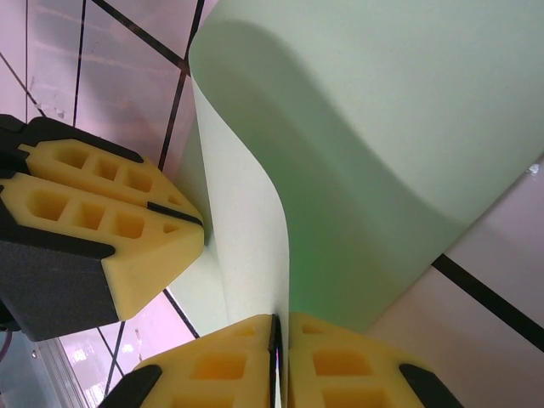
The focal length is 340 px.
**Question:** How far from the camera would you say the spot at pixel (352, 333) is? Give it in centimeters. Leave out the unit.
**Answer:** 8

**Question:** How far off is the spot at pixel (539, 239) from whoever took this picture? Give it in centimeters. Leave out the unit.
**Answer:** 6

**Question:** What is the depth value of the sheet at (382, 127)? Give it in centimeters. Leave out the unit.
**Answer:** 8

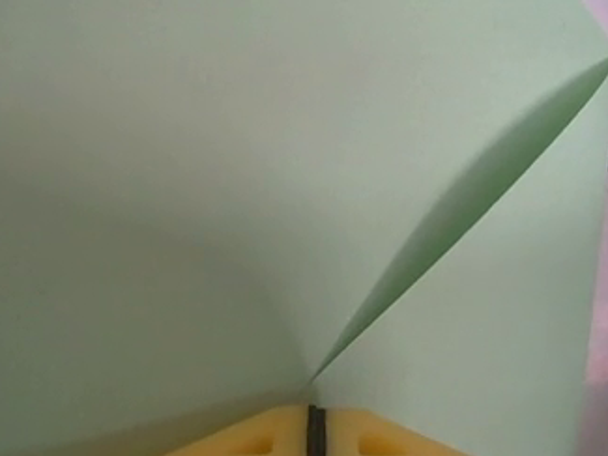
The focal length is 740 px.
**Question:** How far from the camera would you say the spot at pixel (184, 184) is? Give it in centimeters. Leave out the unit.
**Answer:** 9

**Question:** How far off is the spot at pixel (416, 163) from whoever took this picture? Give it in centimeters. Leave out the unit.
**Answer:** 10

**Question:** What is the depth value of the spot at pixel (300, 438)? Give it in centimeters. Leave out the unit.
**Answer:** 8

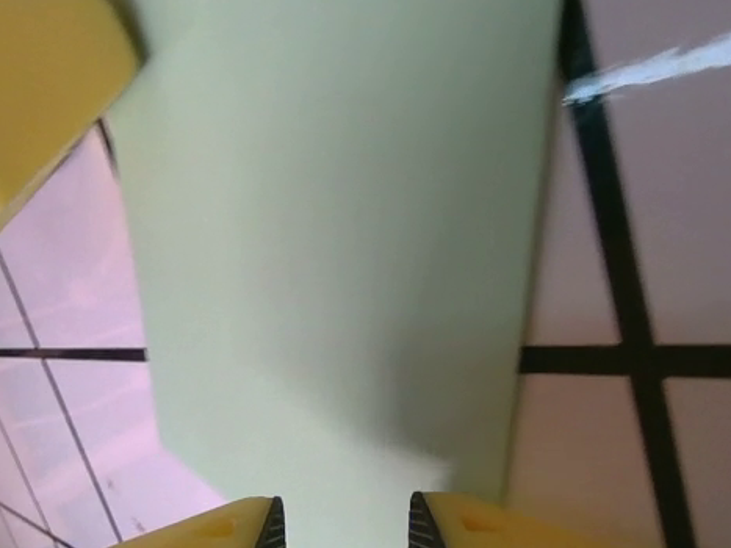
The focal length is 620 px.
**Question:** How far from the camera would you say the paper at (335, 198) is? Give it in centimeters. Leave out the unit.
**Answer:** 9

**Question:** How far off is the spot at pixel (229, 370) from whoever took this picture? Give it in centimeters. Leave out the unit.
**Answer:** 13

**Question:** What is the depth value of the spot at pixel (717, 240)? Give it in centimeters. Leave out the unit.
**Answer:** 6

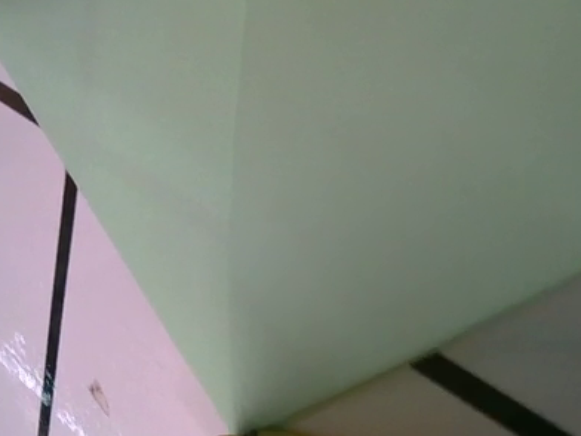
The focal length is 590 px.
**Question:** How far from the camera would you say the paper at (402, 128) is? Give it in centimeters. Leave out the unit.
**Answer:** 7

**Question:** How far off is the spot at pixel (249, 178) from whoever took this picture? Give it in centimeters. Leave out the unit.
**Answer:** 8

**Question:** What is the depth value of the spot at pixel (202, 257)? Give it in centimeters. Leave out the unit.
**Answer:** 9

